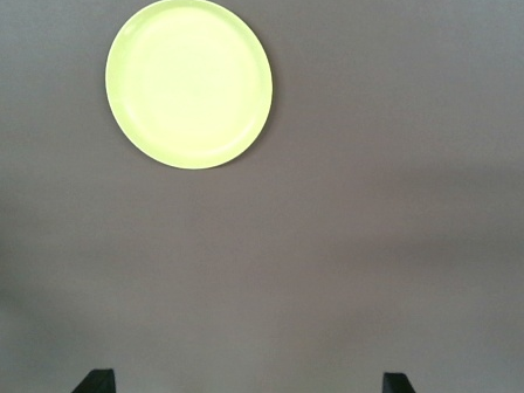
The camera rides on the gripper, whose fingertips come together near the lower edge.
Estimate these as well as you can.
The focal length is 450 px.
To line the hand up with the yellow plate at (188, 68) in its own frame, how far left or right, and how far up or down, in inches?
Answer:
3.6 to the left, 7.4 up
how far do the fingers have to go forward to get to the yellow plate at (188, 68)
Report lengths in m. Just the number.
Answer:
0.369
